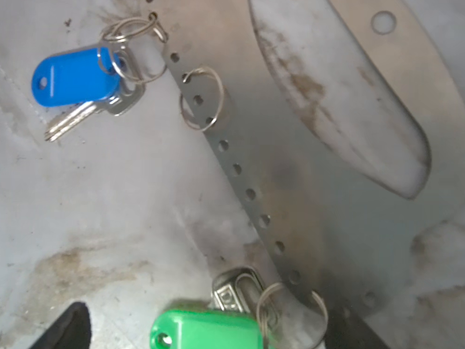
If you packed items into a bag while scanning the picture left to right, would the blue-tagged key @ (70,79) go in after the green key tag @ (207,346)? no
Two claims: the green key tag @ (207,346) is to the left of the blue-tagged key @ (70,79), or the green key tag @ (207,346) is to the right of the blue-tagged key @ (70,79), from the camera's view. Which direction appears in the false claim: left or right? left
